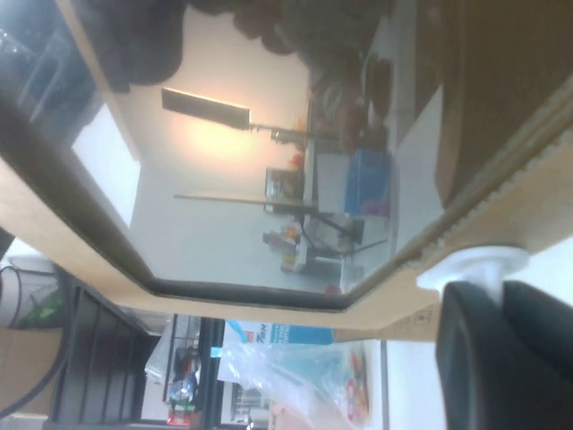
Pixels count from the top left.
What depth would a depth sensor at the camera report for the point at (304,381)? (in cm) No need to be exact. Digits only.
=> 106
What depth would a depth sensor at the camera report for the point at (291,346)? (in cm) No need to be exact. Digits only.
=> 107
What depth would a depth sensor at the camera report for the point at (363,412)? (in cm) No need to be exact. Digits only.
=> 102
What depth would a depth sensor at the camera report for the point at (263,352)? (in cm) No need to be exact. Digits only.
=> 108
